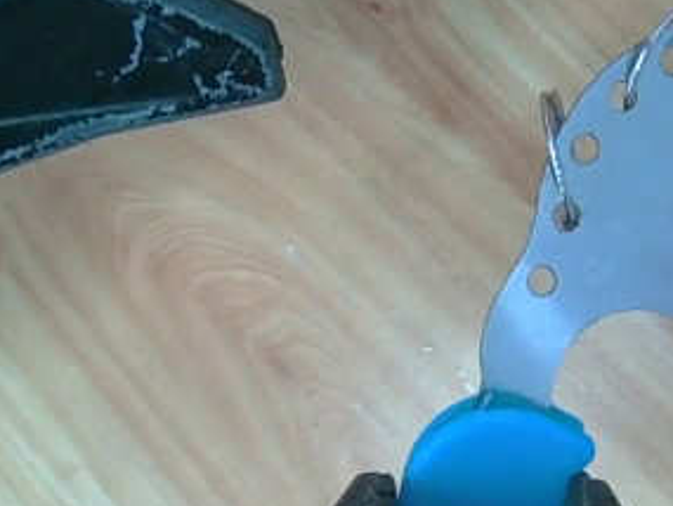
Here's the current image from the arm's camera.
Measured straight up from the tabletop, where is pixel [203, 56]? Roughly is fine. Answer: approx. 14 cm
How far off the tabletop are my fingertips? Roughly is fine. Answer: approx. 12 cm
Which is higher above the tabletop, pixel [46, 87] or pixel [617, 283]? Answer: pixel [46, 87]
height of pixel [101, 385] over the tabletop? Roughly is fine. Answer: approx. 0 cm
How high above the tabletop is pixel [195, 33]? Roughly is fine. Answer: approx. 14 cm
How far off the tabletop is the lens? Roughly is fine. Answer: approx. 26 cm
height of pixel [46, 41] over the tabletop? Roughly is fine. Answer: approx. 15 cm
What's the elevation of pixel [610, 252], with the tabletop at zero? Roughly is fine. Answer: approx. 12 cm
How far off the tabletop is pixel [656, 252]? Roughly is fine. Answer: approx. 12 cm
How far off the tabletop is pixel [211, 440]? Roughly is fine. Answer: approx. 0 cm
